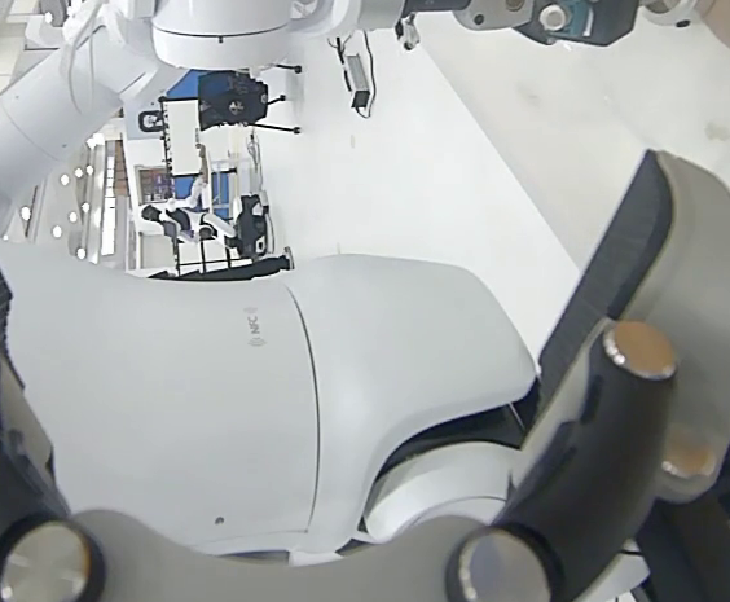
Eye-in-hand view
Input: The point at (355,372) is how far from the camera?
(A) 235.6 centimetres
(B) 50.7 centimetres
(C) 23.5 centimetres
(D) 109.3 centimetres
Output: (B)
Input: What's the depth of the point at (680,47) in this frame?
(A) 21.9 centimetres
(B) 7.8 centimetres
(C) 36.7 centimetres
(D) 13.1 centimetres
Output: (C)
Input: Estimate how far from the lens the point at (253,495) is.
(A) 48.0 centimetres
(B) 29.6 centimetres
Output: (A)
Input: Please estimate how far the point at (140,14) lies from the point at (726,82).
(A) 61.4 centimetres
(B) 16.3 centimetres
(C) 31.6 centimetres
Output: (C)
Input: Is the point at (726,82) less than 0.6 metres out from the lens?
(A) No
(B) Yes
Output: (B)
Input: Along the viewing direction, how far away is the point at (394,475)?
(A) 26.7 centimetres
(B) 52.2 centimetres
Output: (B)
